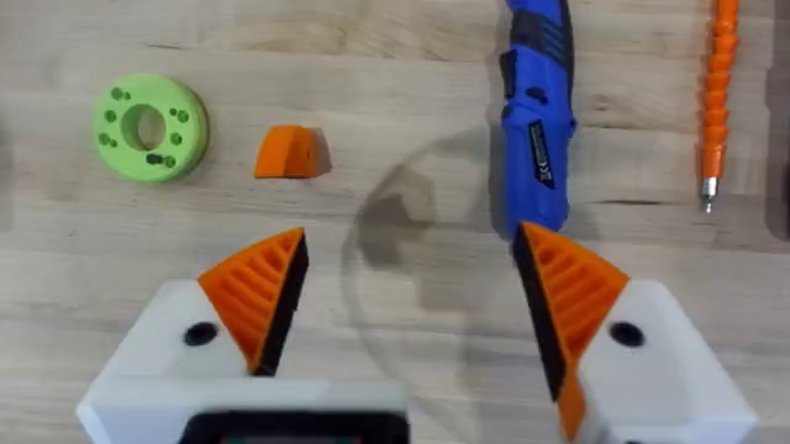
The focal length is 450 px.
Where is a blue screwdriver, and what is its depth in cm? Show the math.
Position in the image: (538, 117)
Endpoints: (502, 119), (575, 119)
Span in pixels = 575 − 502 = 73 px
Physical span ≈ 5.4 cm
Depth = focal length × physical span ÷ span in pixels = 450 × 5.4 ÷ 73 = 33.3 cm
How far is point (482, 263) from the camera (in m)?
0.380
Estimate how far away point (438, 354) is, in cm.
38.7
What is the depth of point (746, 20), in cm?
35.6
